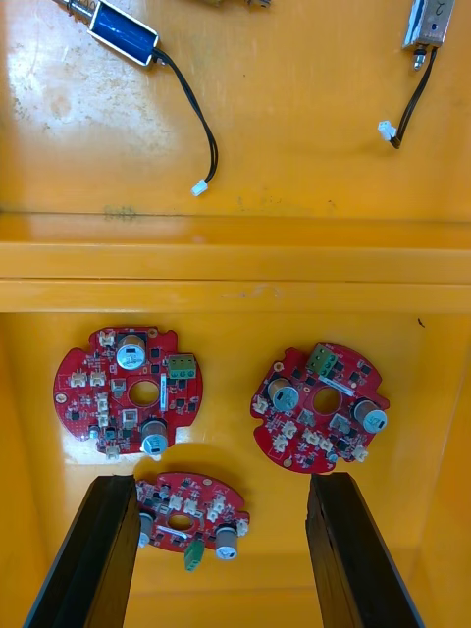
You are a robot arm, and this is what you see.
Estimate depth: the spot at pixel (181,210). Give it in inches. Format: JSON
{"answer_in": 8.5}

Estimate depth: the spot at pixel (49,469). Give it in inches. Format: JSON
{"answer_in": 10.6}

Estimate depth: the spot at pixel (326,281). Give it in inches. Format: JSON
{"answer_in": 6.6}

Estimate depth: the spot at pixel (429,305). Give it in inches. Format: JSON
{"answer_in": 6.8}

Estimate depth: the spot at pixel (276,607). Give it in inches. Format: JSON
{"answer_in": 12.4}

